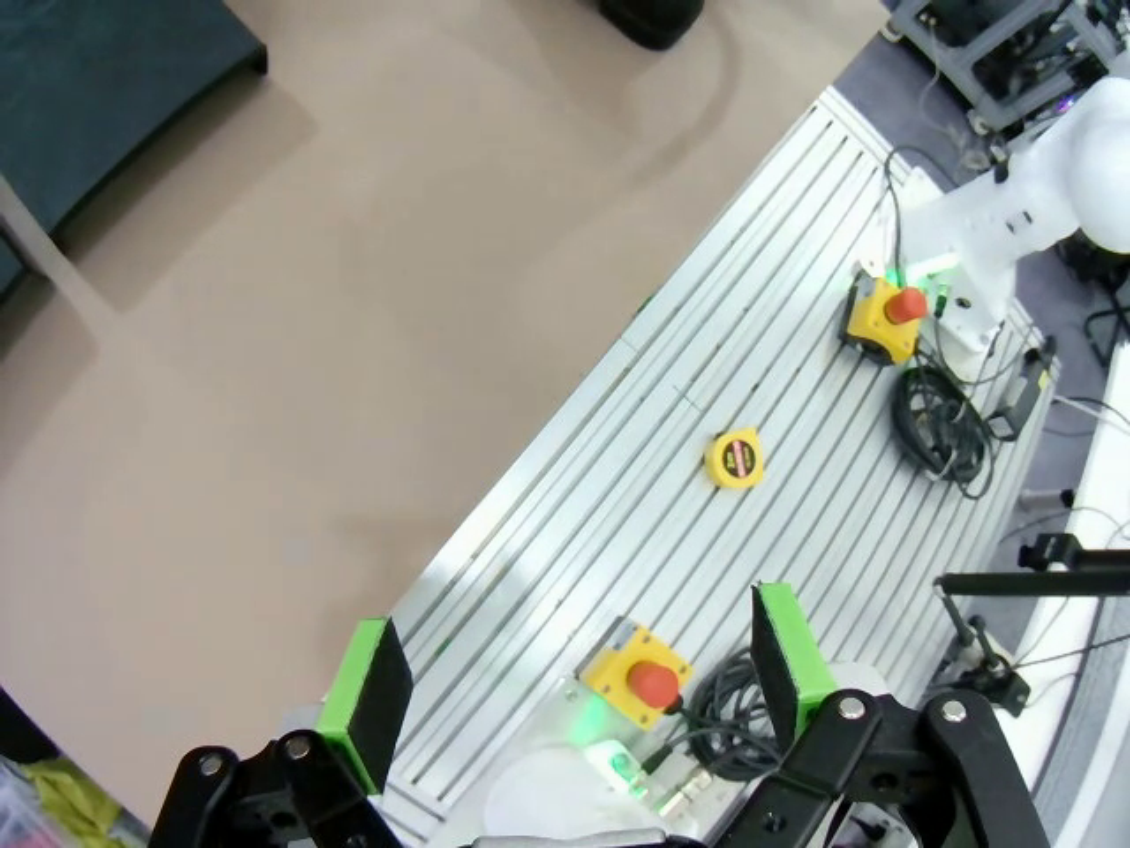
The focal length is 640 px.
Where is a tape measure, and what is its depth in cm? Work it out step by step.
Location: (735, 456)
Edge pixels: (733, 430), (733, 488)
Size in the image = 488 - 430 = 58 px
Actual size ≈ 5.9 cm
Depth = focal length * actual size / size in the image = 640 * 5.9 / 58 = 65.1 cm
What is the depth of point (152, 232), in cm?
40.4
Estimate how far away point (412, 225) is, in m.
0.46
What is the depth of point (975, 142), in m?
1.98
